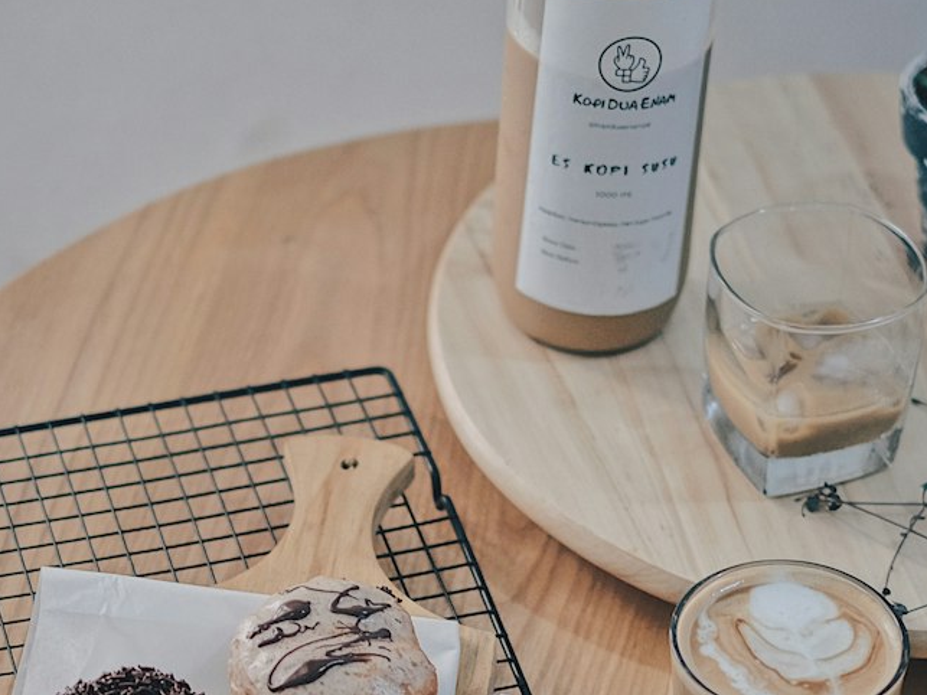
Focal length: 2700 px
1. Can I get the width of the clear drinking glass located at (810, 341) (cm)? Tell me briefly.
The clear drinking glass located at (810, 341) has a width of 8.1 centimeters.
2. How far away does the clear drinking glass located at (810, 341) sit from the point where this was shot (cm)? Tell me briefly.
Measured from the camera, the clear drinking glass located at (810, 341) is 98.9 centimeters away.
